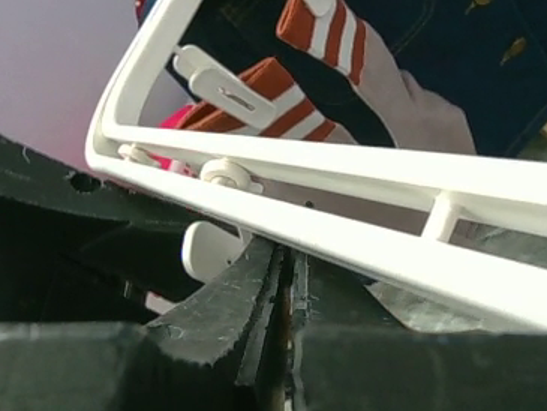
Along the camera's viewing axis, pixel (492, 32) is 47 centimetres out.
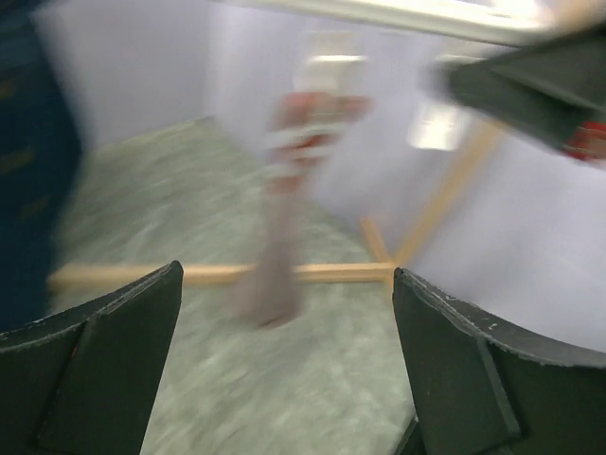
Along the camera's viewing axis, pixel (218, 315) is 53 centimetres out.
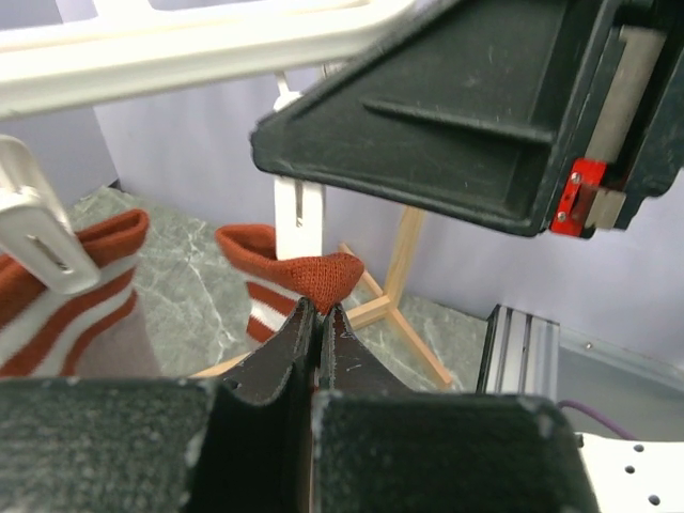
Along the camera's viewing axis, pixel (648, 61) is 9 centimetres out.
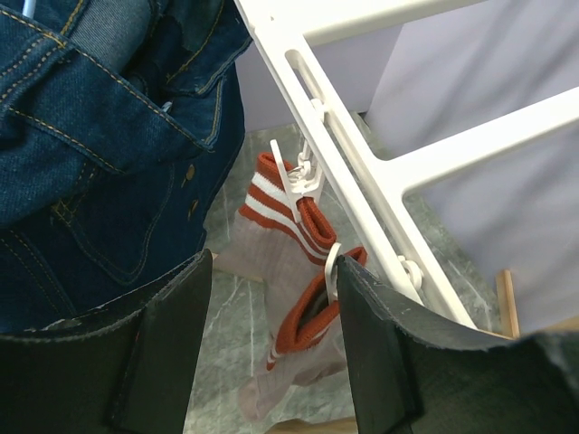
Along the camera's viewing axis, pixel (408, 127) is 73 centimetres out.
